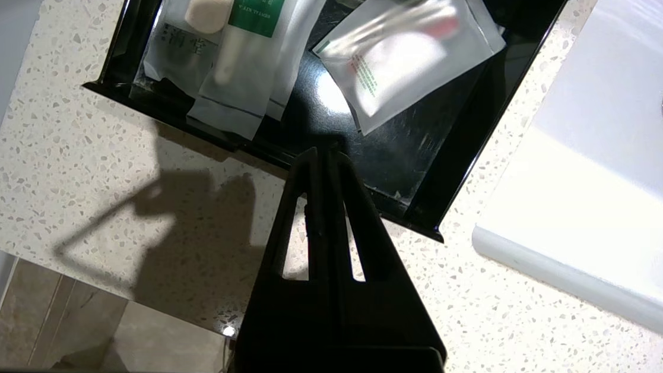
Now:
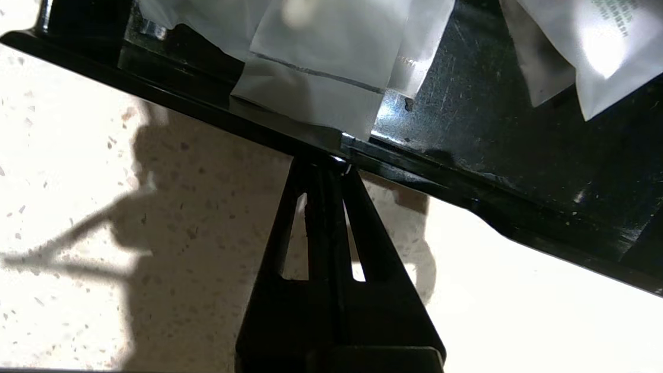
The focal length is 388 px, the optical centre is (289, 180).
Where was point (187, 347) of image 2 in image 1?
[190, 179]
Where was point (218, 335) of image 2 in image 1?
[213, 170]
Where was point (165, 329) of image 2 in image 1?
[175, 164]
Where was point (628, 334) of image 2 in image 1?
[485, 180]
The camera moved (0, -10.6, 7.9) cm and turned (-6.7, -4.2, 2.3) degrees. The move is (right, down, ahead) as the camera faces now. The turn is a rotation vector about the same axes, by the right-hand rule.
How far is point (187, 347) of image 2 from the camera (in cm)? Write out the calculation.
Match in image 1: (190, 179)
Lens distortion: small
Without the rotation = (190, 179) rotated by (6.7, 4.2, -2.3) degrees = (218, 137)
Shift in y = 137 - 347 = -210 px
Pixels from centre = 137 - 180 = -43 px
Depth = (focal length * move down - pixels from centre * move ahead) / shift = (388 * (-10.6) - (-43) * 7.9) / (-210) = (-4112.8 - (-339.7)) / (-210) = -3773.1 / (-210) = 18.0 cm
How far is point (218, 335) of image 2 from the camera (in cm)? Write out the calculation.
Match in image 1: (213, 170)
Lens distortion: small
Without the rotation = (213, 170) rotated by (6.7, 4.2, -2.3) degrees = (240, 127)
Shift in y = 127 - 335 = -208 px
Pixels from centre = 127 - 180 = -53 px
Depth = (focal length * move down - pixels from centre * move ahead) / shift = (388 * (-10.6) - (-53) * 7.9) / (-208) = (-4112.8 - (-418.7)) / (-208) = -3694.1 / (-208) = 17.8 cm
